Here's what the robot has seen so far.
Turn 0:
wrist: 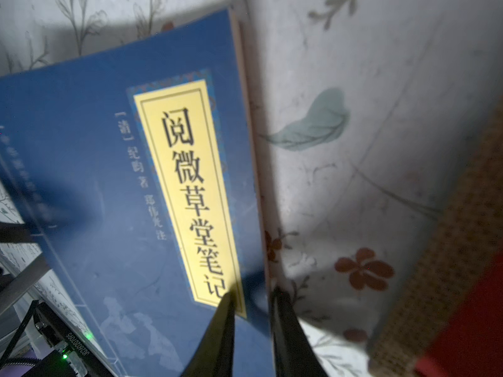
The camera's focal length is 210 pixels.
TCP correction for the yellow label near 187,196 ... 2.9 centimetres left / 4.6 centimetres up.
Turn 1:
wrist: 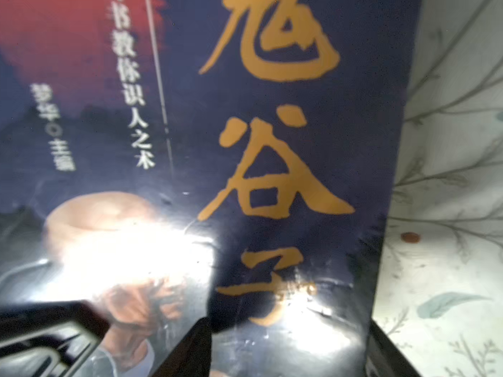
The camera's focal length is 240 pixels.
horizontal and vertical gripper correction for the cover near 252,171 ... 1.1 centimetres left / 6.2 centimetres up.
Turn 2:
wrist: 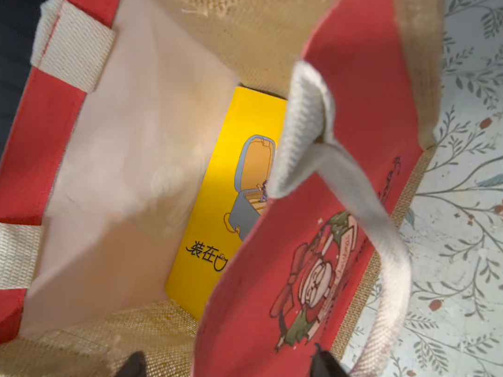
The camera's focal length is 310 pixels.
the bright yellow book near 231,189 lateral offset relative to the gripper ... 0.5 centimetres left.
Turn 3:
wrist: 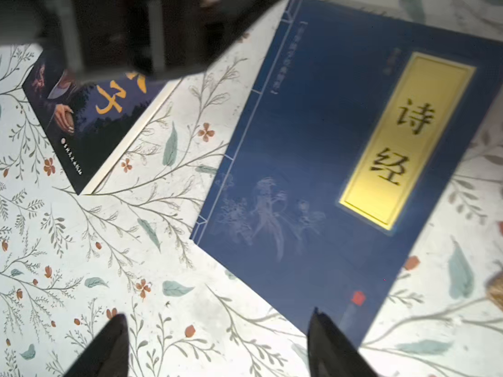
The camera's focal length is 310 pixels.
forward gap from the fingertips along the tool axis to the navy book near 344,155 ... 12.0 centimetres.
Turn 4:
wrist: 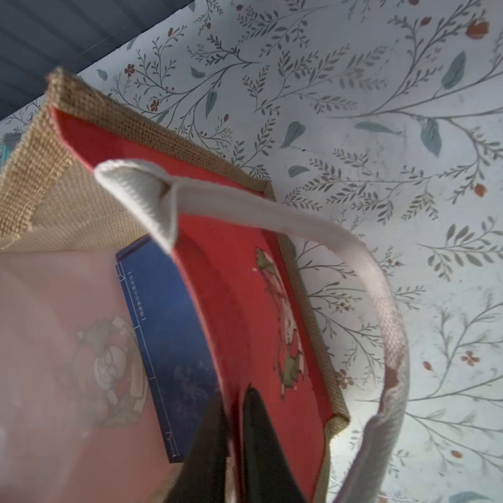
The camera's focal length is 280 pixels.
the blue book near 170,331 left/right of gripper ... Left.
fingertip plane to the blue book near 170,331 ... 14.0 centimetres.
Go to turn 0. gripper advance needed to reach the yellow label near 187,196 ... 1.1 centimetres.
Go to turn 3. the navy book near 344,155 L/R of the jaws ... Right.
